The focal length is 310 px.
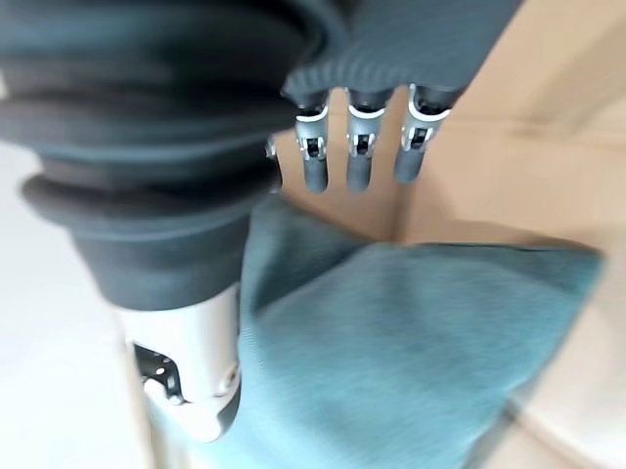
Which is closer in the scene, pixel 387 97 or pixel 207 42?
pixel 207 42

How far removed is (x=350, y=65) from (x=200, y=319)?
0.217 ft

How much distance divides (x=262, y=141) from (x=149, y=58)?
0.92 inches

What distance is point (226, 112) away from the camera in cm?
5.0

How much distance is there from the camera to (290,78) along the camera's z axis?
0.07m

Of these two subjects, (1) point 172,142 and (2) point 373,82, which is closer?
(1) point 172,142

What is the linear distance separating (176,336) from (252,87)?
2.10 inches

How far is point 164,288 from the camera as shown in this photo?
0.210ft

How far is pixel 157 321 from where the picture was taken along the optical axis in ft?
0.22

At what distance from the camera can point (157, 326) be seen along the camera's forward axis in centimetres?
6.8

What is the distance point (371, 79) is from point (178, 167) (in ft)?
0.17

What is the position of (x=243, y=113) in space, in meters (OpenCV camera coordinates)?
(-0.009, -0.023, 0.052)

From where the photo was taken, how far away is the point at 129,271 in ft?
0.20

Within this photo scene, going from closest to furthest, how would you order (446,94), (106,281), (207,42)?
(207,42) < (106,281) < (446,94)

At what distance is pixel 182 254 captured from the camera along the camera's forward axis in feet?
0.20

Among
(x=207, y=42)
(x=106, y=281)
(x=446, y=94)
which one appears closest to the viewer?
(x=207, y=42)

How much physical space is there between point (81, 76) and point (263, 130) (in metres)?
0.03

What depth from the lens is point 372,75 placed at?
0.240 ft

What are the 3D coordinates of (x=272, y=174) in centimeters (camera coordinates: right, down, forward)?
(-0.6, -1.6, 6.7)

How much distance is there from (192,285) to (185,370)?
2.2cm

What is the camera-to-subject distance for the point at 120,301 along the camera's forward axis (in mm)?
67

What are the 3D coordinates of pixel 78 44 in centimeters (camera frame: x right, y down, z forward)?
(-3.1, -2.9, 4.3)

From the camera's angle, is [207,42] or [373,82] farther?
[373,82]
